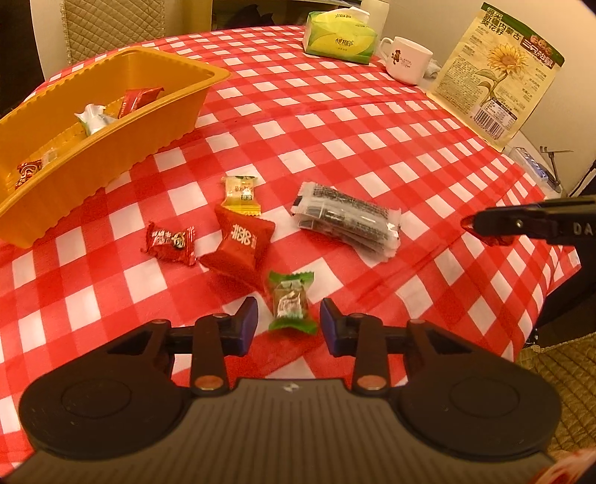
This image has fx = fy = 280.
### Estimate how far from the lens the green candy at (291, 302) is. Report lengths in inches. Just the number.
7

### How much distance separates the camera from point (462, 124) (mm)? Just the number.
415

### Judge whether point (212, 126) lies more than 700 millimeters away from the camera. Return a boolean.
False

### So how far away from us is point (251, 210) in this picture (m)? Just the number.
0.22

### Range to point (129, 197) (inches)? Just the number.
8

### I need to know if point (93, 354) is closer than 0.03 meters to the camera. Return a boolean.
False

